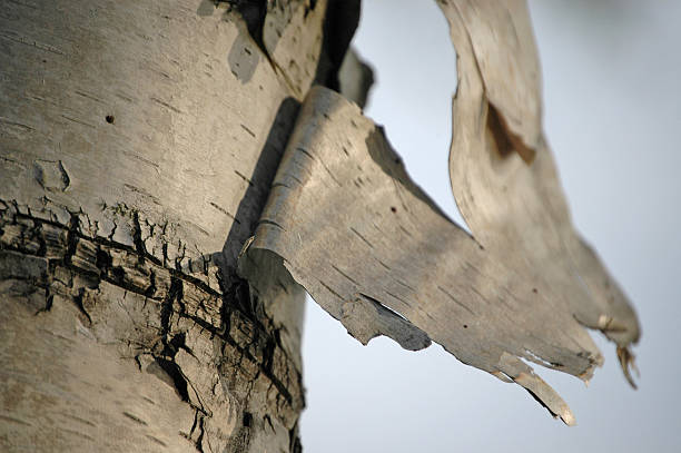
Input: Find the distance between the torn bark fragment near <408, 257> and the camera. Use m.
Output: 0.298 m
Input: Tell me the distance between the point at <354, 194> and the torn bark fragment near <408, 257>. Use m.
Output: 0.026 m
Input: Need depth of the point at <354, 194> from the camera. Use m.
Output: 0.298 m
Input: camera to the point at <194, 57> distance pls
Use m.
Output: 0.284 m
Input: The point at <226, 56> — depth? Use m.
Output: 0.292 m
